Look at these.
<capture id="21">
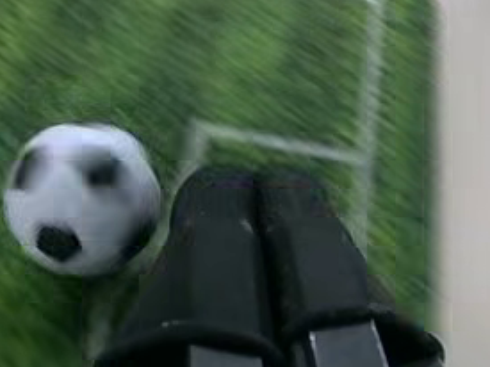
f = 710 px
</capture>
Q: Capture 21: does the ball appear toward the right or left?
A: Left.
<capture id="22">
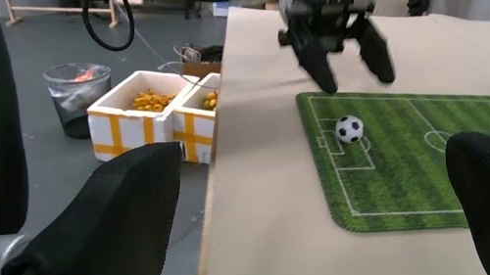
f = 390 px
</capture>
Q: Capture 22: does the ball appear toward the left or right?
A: Right.
